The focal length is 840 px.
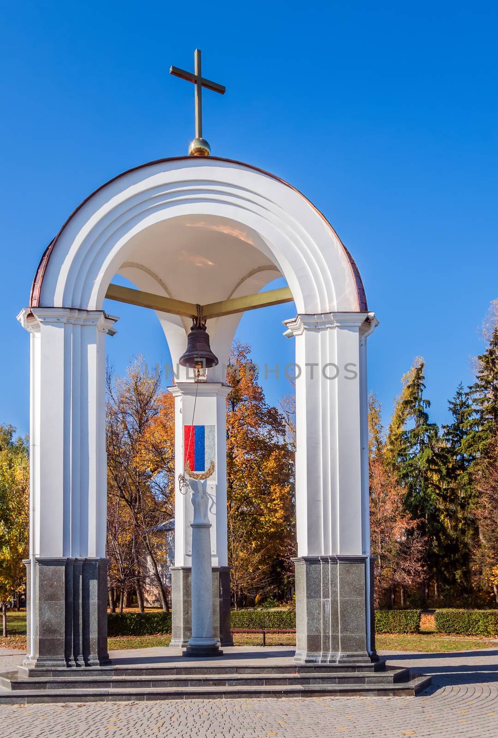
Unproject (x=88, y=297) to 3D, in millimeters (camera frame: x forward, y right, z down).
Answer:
(11727, -2239, -997)

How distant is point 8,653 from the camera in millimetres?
19766

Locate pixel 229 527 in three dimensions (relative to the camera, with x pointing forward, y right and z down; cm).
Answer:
(2947, -68, 559)

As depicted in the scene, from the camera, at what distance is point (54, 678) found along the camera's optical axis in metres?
10.4

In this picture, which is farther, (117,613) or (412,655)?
(117,613)

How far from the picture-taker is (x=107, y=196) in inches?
467

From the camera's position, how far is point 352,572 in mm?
11000

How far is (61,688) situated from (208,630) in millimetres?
2562

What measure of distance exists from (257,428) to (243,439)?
41.9 inches

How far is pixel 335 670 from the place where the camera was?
34.7 feet

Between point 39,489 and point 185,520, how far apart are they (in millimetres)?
3886

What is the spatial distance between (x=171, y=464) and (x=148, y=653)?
56.0 ft

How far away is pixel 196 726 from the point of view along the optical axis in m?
8.49

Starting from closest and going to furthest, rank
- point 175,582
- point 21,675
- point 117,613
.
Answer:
1. point 21,675
2. point 175,582
3. point 117,613

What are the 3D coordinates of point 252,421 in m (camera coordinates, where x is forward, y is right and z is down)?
(29.27, 0.11, 1.83)

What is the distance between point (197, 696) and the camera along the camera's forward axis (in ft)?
32.9

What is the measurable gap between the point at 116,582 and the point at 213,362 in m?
18.1

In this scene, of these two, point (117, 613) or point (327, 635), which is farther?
point (117, 613)

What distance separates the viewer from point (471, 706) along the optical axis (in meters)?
9.69

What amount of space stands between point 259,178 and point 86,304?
3.08 m

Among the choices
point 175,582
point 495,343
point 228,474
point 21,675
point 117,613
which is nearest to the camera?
point 21,675

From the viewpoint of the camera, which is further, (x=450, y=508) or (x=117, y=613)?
(x=450, y=508)

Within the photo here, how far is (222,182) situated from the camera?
1213 cm
